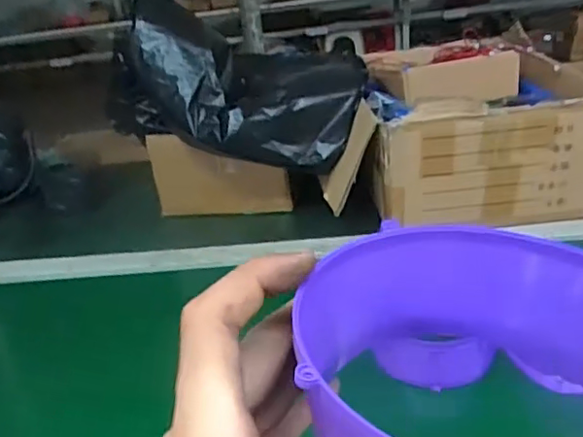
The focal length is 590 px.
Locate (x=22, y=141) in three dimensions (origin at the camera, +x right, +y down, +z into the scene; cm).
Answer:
(-49.0, -14.1, 106.2)

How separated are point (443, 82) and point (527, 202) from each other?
0.712 feet

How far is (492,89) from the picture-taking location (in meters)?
0.879

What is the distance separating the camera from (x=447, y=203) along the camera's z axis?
2.603ft

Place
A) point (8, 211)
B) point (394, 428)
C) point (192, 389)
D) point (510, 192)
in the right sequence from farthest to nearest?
point (8, 211)
point (510, 192)
point (394, 428)
point (192, 389)

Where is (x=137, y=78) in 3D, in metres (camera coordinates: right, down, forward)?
(-0.216, -0.196, 0.824)

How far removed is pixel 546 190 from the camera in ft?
2.607

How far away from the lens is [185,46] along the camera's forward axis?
794mm

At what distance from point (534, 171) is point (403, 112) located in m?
0.194

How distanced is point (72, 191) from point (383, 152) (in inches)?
22.35

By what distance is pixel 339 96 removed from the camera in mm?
820

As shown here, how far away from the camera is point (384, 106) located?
2.520 ft

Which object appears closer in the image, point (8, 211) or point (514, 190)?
point (514, 190)

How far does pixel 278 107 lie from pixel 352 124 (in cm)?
12.0

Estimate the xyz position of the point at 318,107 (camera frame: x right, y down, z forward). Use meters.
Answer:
(0.036, -0.150, 0.801)

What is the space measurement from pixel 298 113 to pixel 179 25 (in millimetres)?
200

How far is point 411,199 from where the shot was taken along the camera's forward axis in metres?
0.795

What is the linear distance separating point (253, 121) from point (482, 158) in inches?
11.78

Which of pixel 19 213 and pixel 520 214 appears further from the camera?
pixel 19 213

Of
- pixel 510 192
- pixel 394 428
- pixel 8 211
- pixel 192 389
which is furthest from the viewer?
pixel 8 211

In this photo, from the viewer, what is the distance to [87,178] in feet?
3.362

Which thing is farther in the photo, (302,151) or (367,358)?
(302,151)

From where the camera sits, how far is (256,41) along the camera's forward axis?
94.08 inches
